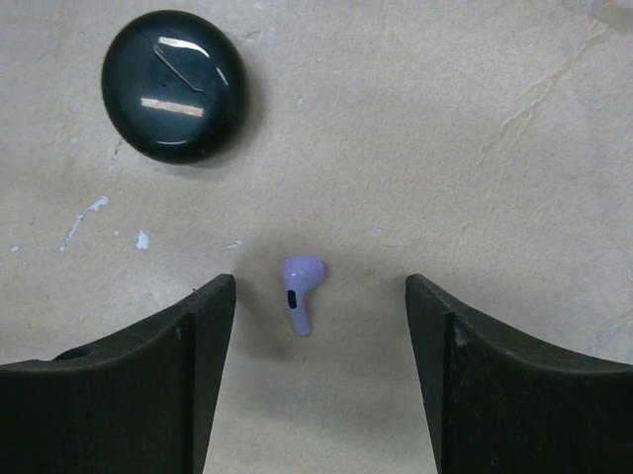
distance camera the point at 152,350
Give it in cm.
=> Roughly 7.9 centimetres
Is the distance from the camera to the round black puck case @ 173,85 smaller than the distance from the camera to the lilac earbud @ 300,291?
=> Yes
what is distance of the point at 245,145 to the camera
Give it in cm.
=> Roughly 14.5 centimetres
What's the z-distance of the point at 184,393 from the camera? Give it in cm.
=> Roughly 9.6 centimetres
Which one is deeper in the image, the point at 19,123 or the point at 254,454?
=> The point at 254,454
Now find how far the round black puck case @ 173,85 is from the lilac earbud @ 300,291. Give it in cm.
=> Roughly 8.3 centimetres
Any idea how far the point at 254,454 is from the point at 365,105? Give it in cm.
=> Roughly 15.3 centimetres
